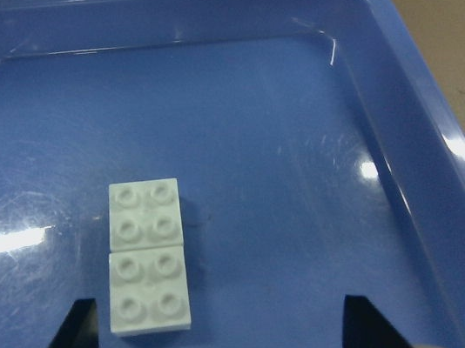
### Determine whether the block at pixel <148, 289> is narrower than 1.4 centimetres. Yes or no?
No.

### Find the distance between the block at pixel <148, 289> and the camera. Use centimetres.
Roughly 16.7 centimetres.

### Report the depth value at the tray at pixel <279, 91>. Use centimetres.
Roughly 24.3 centimetres.

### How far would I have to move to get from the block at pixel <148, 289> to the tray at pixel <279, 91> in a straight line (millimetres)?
Roughly 141 millimetres.

